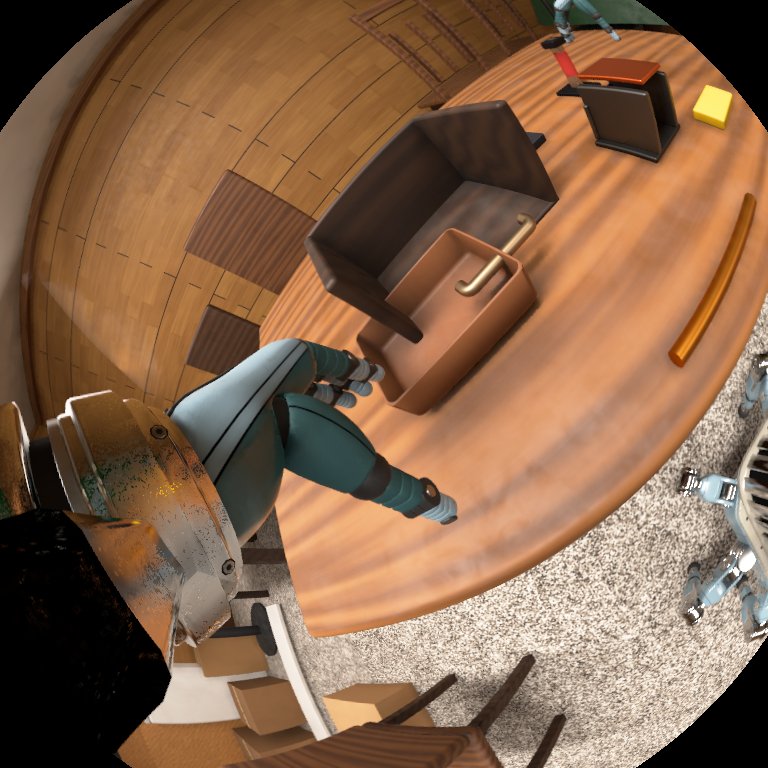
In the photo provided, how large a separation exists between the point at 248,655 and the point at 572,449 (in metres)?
3.11

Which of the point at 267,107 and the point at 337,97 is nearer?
the point at 267,107

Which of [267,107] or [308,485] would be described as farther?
[267,107]

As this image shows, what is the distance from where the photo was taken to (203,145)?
3.832 feet

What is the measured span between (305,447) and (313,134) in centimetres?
240.4

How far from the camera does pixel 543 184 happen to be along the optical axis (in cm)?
19.7

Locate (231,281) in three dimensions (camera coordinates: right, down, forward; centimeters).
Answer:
(-131.8, -88.6, 203.0)

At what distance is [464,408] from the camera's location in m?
0.24

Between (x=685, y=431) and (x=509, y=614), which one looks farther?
(x=509, y=614)

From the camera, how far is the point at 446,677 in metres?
0.65

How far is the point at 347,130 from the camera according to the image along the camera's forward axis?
4.917ft

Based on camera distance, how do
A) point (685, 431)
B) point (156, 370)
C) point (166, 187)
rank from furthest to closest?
1. point (156, 370)
2. point (166, 187)
3. point (685, 431)

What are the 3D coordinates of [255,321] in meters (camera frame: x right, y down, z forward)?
(-1.215, -0.591, 2.381)

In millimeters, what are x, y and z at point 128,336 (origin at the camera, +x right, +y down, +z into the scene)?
(-2472, -460, 1840)

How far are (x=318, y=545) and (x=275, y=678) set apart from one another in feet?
8.97

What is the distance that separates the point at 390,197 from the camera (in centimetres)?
31.4

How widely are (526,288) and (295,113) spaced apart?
7.669ft

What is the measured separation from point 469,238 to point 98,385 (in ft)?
12.16

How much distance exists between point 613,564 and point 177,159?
320.8 centimetres

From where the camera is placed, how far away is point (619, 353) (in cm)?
15.1

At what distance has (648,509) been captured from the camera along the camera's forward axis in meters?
0.49

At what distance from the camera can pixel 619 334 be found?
154 mm

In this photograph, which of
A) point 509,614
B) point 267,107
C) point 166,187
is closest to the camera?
point 509,614
